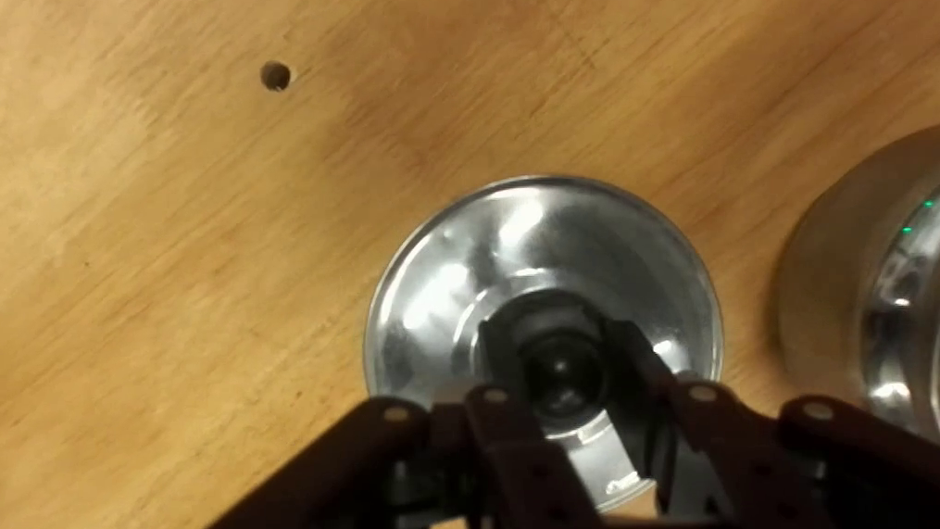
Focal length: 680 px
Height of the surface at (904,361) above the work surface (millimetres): 66
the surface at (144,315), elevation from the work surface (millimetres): 0
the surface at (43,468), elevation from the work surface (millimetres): 0
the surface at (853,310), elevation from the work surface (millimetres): 51
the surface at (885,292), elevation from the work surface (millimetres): 59
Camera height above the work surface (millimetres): 231
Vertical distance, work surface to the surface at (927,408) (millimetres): 72
